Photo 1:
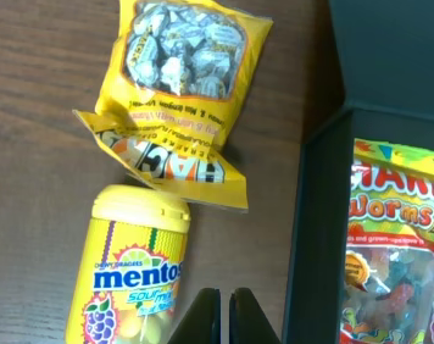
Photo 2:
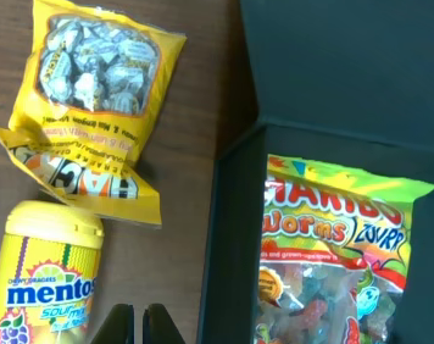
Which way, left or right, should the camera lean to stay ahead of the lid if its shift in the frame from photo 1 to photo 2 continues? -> Left.
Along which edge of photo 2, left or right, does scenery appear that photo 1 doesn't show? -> Right.
